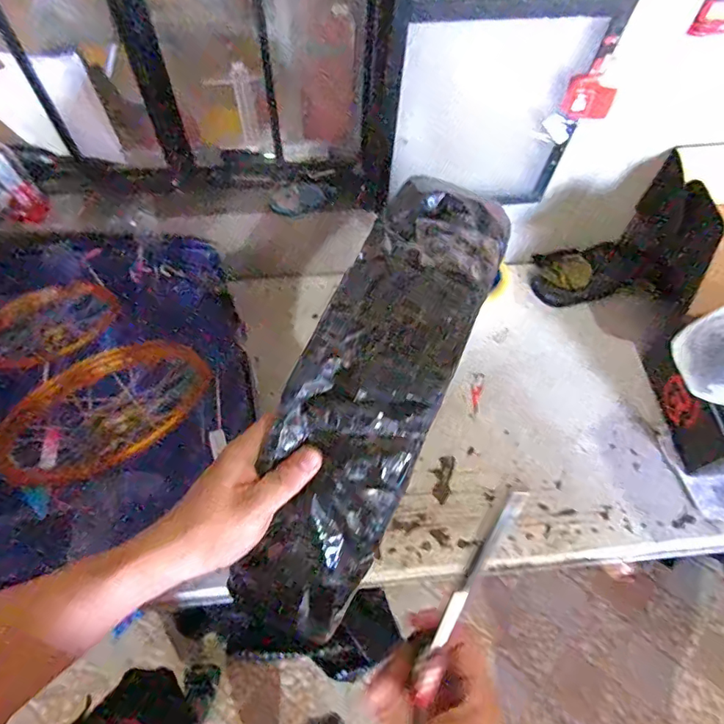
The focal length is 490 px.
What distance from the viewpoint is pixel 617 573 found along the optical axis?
132.4cm

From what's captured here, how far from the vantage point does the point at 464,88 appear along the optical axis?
2.210 ft

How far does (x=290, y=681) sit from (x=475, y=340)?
96.8cm

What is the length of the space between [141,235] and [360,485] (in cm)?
61.2

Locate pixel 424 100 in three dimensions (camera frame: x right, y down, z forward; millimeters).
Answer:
(85, -358, 674)

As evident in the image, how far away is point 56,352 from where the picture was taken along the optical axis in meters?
0.679

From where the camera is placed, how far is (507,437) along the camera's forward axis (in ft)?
2.569

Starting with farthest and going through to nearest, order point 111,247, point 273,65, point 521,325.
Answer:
1. point 521,325
2. point 111,247
3. point 273,65

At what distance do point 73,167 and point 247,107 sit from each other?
292mm

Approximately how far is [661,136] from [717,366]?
1.190 feet

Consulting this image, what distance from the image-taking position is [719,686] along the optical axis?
1.217 m

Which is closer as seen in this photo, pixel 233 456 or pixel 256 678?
pixel 233 456

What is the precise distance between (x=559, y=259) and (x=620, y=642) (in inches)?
40.39

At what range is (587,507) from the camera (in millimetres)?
734

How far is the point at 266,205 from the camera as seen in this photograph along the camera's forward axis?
80.4 centimetres

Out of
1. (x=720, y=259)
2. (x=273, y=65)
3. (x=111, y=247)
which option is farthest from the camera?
(x=720, y=259)

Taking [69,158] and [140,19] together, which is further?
[69,158]

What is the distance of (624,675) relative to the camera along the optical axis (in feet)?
4.081

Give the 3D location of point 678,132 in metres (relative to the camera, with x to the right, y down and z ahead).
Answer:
(0.476, -0.345, 0.739)

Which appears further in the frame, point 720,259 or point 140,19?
point 720,259

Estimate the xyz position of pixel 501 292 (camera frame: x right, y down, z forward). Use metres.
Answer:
(0.247, -0.123, 0.867)

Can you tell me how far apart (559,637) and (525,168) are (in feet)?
3.889

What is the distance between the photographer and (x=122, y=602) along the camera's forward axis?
1.048 ft
